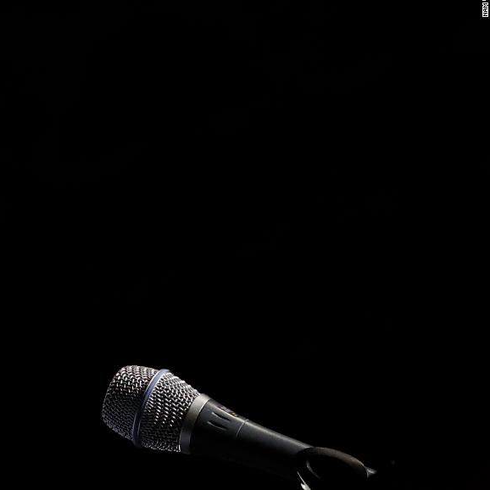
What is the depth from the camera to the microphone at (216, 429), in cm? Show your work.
Edge pixels: (115, 374), (366, 489)
Real size across the view ≈ 23.2 cm
Size in the image = √((366 - 115)² + (489 - 374)²) = 276 px
Focal length ≈ 5810 px
Depth = focal length × real size / size in the image = 5810 × 23.2 / 276 = 488.4 cm
